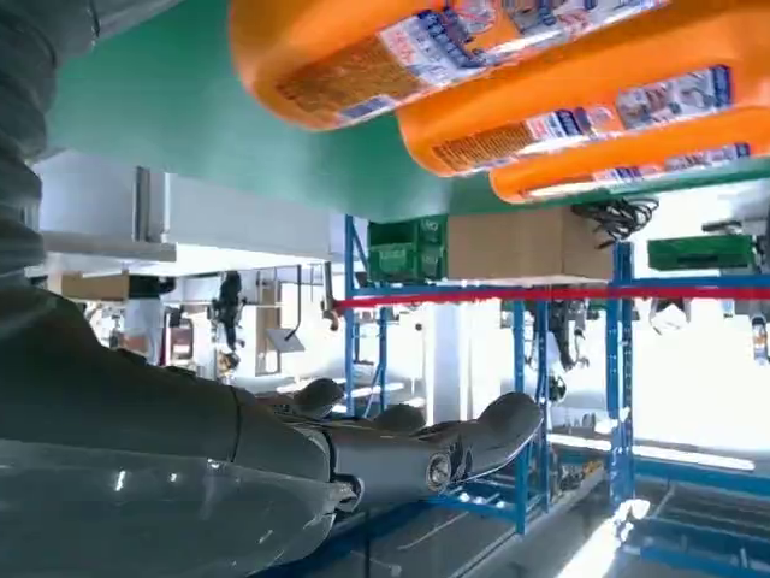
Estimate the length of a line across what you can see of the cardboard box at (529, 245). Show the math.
Real size ~ 23.3 cm
Edge pixels: (448, 245), (596, 245)
Size in the image = 596 - 448 = 148 px
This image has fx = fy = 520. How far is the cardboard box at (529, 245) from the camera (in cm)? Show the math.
Depth = focal length * real size / size in the image = 520 * 23.3 / 148 = 81.9 cm
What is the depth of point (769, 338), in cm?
335.1
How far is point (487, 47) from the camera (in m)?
0.198
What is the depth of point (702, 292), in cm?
201.4
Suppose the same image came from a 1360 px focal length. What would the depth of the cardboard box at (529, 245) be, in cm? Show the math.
Depth = focal length * real size / size in the image = 1360 * 23.3 / 148 = 214.1 cm
